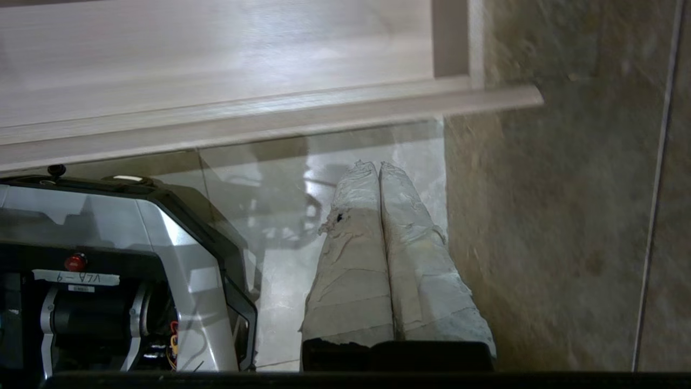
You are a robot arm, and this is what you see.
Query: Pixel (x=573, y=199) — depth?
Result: 43.1 centimeters or so.
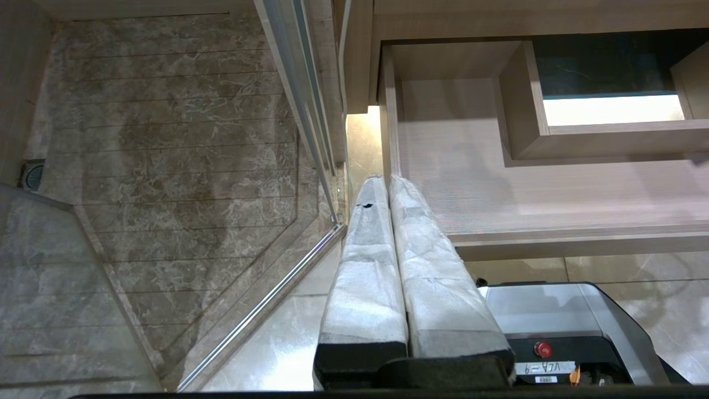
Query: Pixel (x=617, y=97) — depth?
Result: 65.3 centimeters or so.
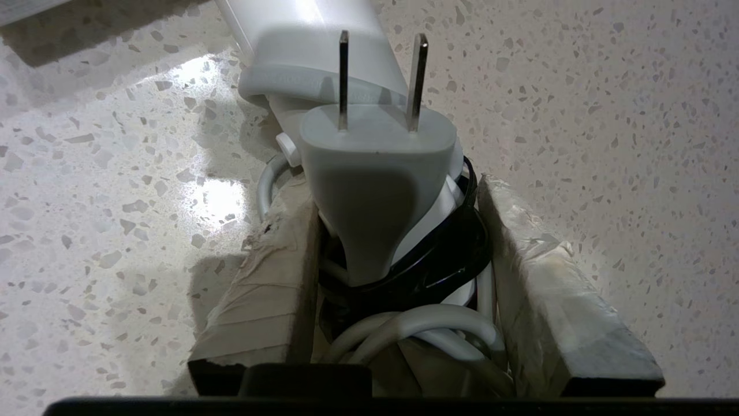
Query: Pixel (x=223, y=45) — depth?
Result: 16.3 centimeters or so.
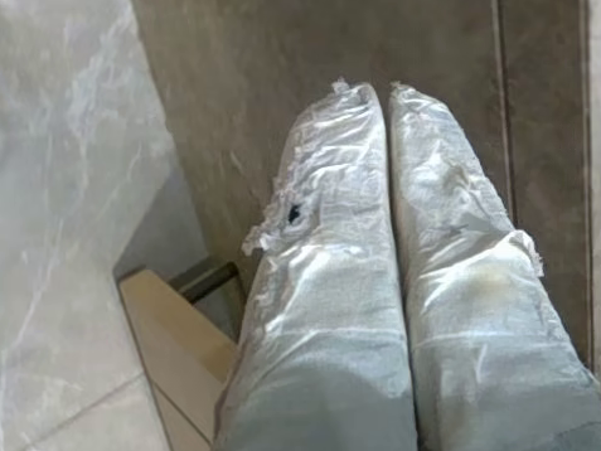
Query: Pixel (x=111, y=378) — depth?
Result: 105.2 centimeters or so.
